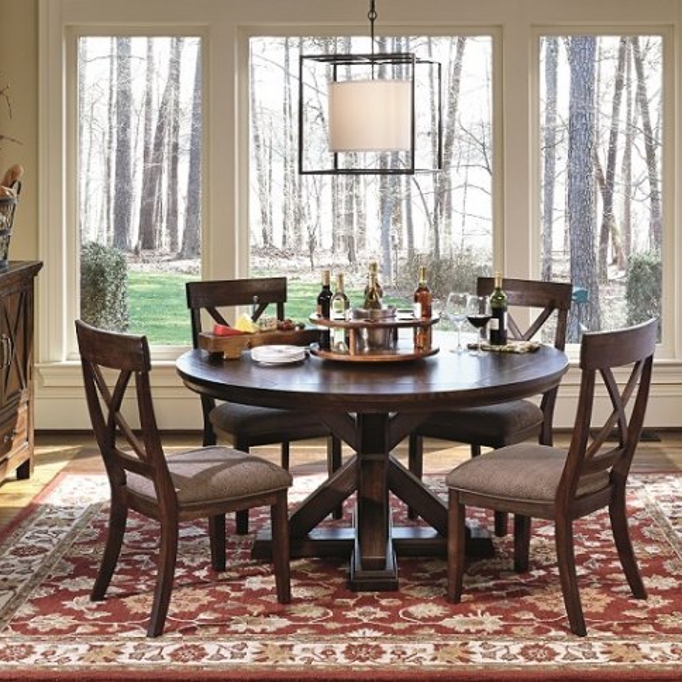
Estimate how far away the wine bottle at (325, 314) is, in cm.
487.9
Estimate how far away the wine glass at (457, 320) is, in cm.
477.7
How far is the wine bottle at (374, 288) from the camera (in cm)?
468.6
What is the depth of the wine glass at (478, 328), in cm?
486.3
